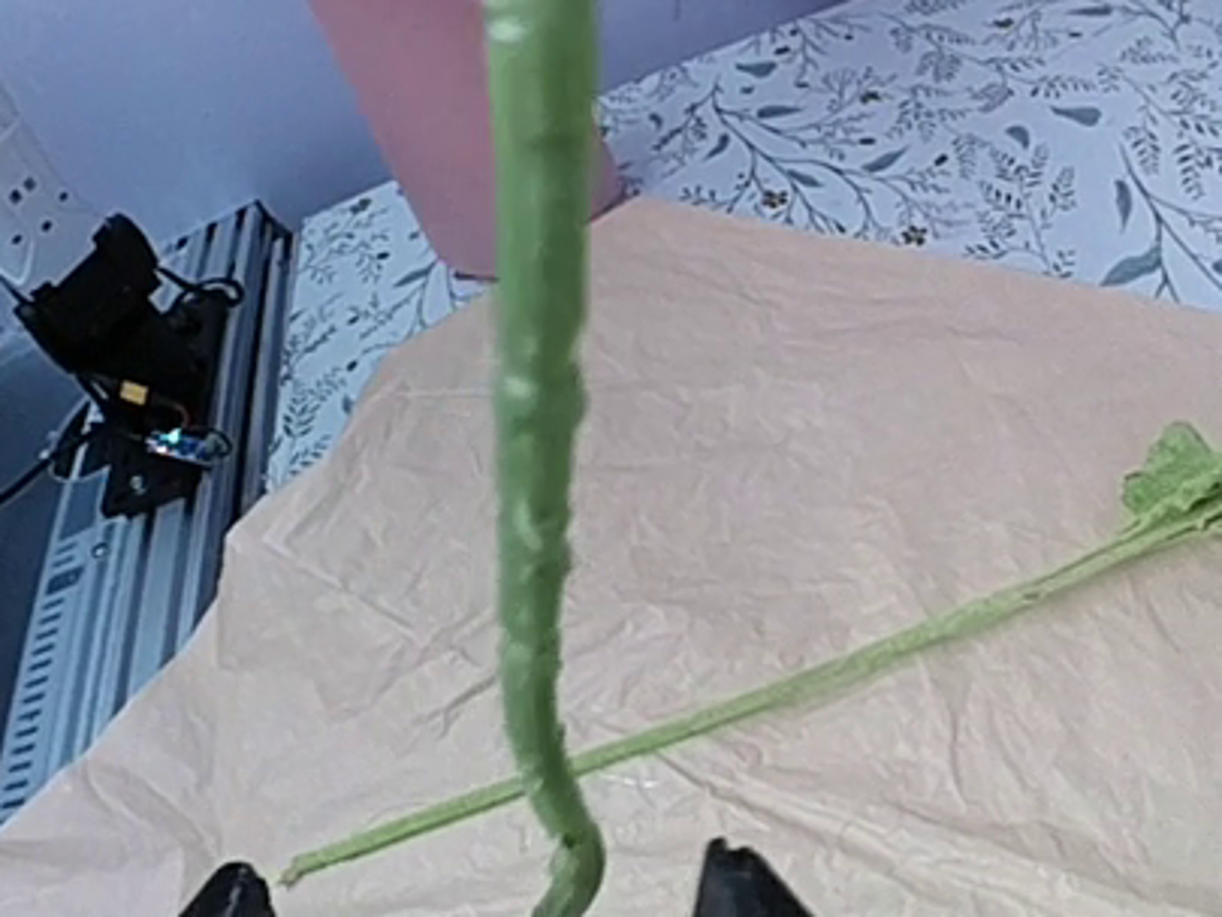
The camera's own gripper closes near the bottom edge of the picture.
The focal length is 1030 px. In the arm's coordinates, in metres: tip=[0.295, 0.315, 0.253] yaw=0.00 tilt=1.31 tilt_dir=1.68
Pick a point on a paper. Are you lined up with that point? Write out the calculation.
Paper: pixel (1117, 840)
Going straight down, the gripper lands: below the image
Error right in the image ≈ 0.113 m
Error up in the image ≈ 0.060 m
Image right, in the arm's axes = (cos(yaw), sin(yaw)) = (cos(0.00), sin(0.00)) = (1.000, 0.000)
Image up, in the arm's axes = (-sin(yaw), cos(yaw)) = (0.000, 1.000)
Move = error right × image right + error up × image up = 0.113 × (1.000, 0.000) + 0.060 × (0.000, 1.000) = (0.113, 0.060) m
New position = tip + move = (0.295, 0.315) + (0.113, 0.060) = (0.408, 0.375) m
Distance to move = √(0.113² + 0.060²) = 0.128 m
Lined up (within 0.02 m)? 0.128 ≥ 0.02, so no
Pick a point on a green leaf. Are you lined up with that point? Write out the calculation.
Green leaf: pixel (1178, 475)
Going straight down, the gripper lands: below the image
Error right in the image ≈ 0.184 m
Error up in the image ≈ 0.178 m
Image right, in the arm's axes = (cos(yaw), sin(yaw)) = (cos(0.00), sin(0.00)) = (1.000, 0.000)
Image up, in the arm's axes = (-sin(yaw), cos(yaw)) = (0.000, 1.000)
Move = error right × image right + error up × image up = 0.184 × (1.000, 0.000) + 0.178 × (0.000, 1.000) = (0.184, 0.178) m
New position = tip + move = (0.295, 0.315) + (0.184, 0.178) = (0.479, 0.493) m
Distance to move = √(0.184² + 0.178²) = 0.256 m
Lined up (within 0.02 m)? 0.256 ≥ 0.02, so no
